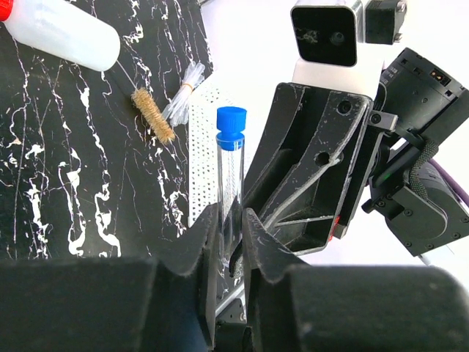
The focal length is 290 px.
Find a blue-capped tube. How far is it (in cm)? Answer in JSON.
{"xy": [230, 116], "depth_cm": 11.6}
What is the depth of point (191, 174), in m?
0.524
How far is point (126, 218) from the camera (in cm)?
38.0
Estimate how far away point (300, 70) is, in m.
0.200
